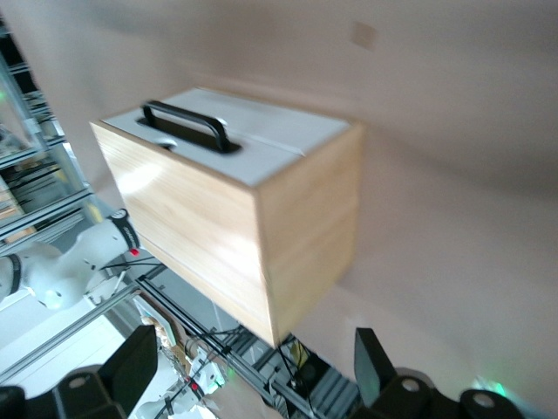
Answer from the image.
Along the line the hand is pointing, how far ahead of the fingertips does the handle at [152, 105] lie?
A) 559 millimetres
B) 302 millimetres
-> B) 302 millimetres
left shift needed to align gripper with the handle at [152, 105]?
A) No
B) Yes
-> B) Yes
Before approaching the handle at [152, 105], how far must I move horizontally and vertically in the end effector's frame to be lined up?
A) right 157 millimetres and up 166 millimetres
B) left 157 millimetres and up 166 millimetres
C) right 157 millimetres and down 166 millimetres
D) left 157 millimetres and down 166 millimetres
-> B) left 157 millimetres and up 166 millimetres
